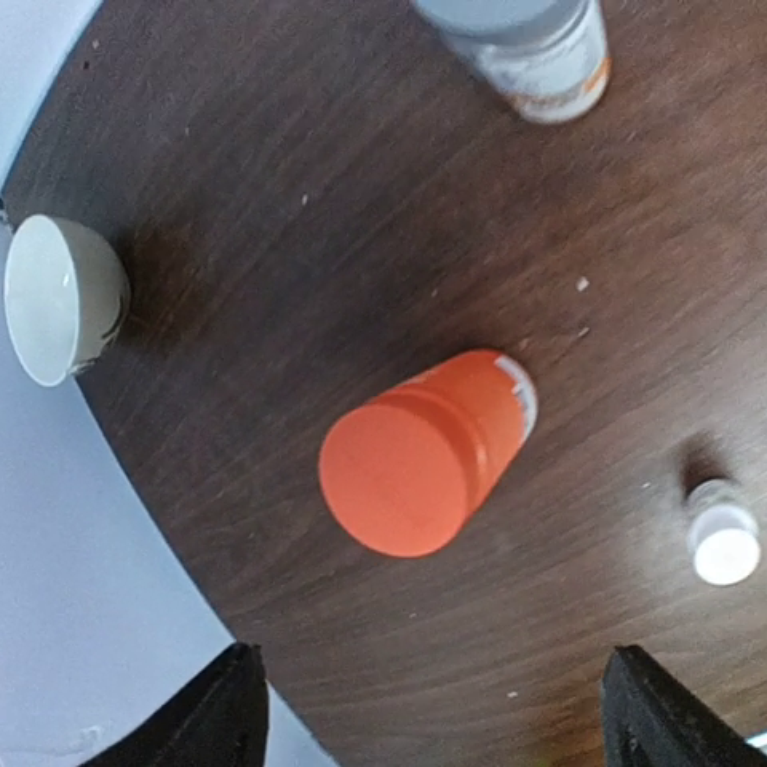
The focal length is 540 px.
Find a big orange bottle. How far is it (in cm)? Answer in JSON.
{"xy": [409, 464], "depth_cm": 16.3}
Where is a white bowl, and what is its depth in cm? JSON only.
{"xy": [55, 296], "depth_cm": 33.2}
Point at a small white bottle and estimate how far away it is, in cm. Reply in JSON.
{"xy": [723, 534], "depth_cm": 18.6}
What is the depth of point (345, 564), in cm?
32.2
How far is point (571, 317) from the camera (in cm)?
23.8
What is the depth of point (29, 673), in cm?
29.2
